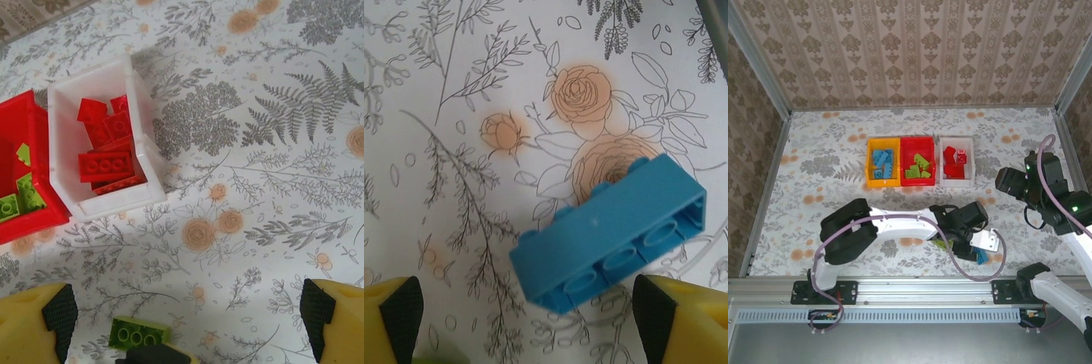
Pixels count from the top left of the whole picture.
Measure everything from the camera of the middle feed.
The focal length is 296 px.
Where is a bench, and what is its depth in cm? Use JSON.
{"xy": [390, 190], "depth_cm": 14.7}
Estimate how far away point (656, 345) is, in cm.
7.8
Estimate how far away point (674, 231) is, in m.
0.11
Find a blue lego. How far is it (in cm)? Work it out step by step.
Position in the image: (610, 231)
Edge pixels: (521, 287), (695, 180)
Apparent span = √((695 − 521)² + (287 − 180)²) = 204 px
Physical span ≈ 6.3 cm
Depth = focal length × physical span ÷ apparent span = 296 × 6.3 ÷ 204 = 9.1 cm
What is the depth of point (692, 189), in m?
0.09
